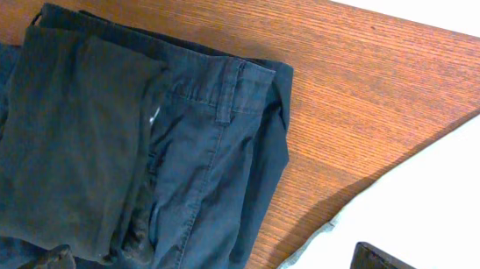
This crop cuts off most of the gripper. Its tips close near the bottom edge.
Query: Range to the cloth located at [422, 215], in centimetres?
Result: 23.7
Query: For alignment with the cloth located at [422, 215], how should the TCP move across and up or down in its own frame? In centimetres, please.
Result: right: 17.4, then down: 7.5
